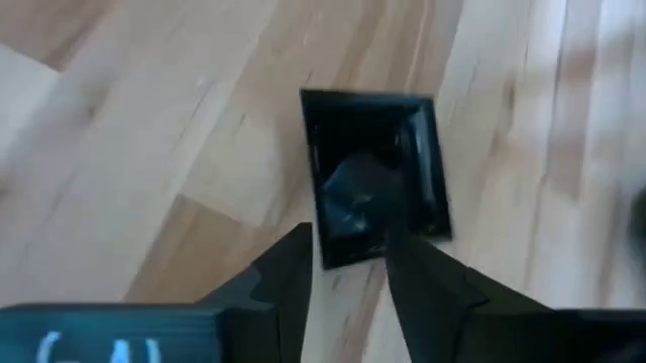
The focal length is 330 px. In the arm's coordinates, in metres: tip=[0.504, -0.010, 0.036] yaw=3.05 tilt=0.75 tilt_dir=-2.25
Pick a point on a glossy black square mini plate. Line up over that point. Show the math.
Glossy black square mini plate: at (375, 178)
Going straight down, the gripper lands at: (340, 243)
Gap right in the image ≈ 0.015 m
Gap up in the image ≈ 0.025 m
Image right, in the arm's axes = (cos(yaw), sin(yaw)) = (cos(3.05), sin(3.05)) = (-0.996, 0.091)
Image up, in the arm's axes = (-sin(yaw), cos(yaw)) = (-0.091, -0.996)
Move = gap right × image right + gap up × image up = 0.015 × (-0.996, 0.091) + 0.025 × (-0.091, -0.996) = (-0.017, -0.024) m
Target = tip + move = (0.504, -0.010) + (-0.017, -0.024) = (0.487, -0.034) m
Distance to move = √((-0.017)² + (-0.024)²) = 0.029 m
Lined up already (within 0.02 m)? 0.029 ≥ 0.02, so no
